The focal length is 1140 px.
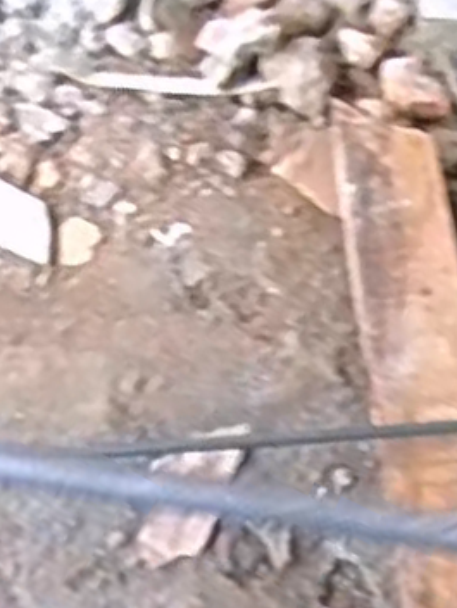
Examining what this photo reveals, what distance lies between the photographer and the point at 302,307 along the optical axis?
2.177 ft

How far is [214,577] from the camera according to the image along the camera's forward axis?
58.2cm

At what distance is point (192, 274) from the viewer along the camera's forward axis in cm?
66.9

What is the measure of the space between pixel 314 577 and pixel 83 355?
0.569 ft

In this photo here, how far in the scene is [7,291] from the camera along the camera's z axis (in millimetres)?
662

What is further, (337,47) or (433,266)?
(337,47)

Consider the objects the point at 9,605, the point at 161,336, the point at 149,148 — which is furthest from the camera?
the point at 149,148

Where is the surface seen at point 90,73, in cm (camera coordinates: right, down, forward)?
(-8.9, -14.9, 73.3)

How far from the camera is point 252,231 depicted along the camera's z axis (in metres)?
0.688

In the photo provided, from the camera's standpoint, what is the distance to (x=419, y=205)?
2.103ft

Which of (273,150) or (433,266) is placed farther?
(273,150)

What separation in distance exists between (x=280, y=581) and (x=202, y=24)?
373mm

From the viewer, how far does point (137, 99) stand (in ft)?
2.389

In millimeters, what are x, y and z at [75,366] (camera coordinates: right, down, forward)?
(-84, 34, 628)

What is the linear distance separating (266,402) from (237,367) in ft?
0.085

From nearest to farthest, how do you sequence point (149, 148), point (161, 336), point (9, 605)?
point (9, 605) → point (161, 336) → point (149, 148)

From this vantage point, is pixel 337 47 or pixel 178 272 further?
pixel 337 47

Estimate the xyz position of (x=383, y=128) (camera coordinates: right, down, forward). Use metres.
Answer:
(0.093, -0.105, 0.675)

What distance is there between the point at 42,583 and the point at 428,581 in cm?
19.4

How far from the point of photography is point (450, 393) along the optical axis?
22.84 inches

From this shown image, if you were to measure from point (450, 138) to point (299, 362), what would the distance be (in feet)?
0.569

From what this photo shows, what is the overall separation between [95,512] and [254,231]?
0.198 meters

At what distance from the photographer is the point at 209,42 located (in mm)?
735
